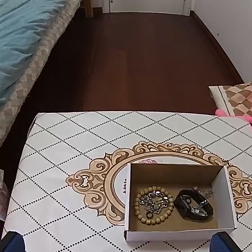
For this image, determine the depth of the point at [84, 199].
~16.0 inches.
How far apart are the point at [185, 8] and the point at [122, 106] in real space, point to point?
~66.3 inches.
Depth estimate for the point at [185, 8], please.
~86.4 inches.
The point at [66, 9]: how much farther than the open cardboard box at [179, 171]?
~30.4 inches.
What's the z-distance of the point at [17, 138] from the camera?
~42.6 inches.
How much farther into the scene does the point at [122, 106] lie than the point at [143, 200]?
~33.0 inches.
